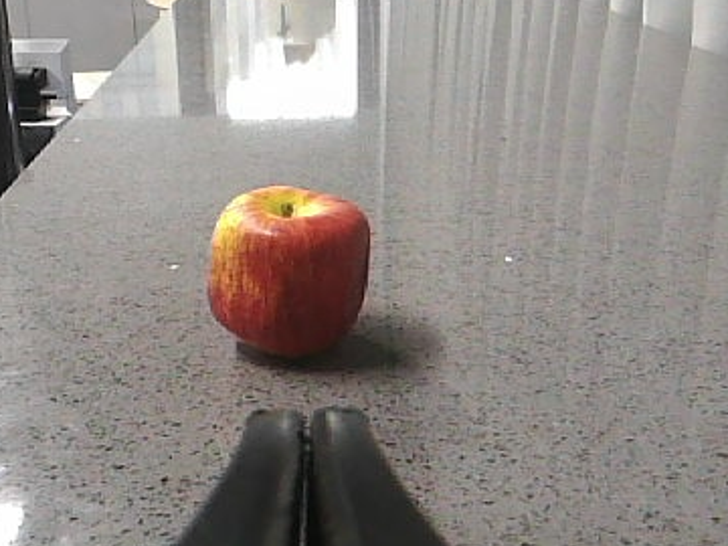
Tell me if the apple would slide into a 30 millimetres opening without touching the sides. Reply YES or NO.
NO.
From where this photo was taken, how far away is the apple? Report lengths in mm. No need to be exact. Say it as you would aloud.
Four hundred seven millimetres.
